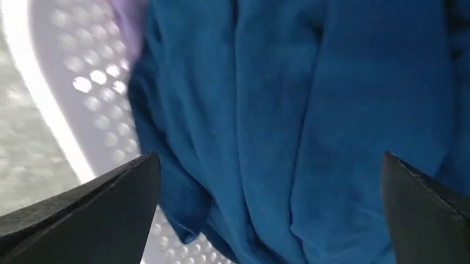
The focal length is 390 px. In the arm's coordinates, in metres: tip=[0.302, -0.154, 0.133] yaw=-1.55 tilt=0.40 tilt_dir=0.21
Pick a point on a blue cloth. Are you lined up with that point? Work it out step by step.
Blue cloth: at (306, 54)
Going straight down, the gripper lands at: (281, 103)
Offset right in the image ≈ 0.012 m
Offset up in the image ≈ 0.024 m
Image right, in the arm's axes = (cos(yaw), sin(yaw)) = (cos(-1.55), sin(-1.55)) = (0.021, -1.000)
Image up, in the arm's axes = (-sin(yaw), cos(yaw)) = (1.000, 0.021)
Move = offset right * image right + offset up * image up = 0.012 * (0.021, -1.000) + 0.024 * (1.000, 0.021) = (0.024, -0.011) m
Target = tip + move = (0.302, -0.154) + (0.024, -0.011) = (0.326, -0.165) m
Distance to move = sqrt(0.024^2 + (-0.011)^2) = 0.026 m
Lined up (within 0.02 m)? 0.026 >= 0.02, so no
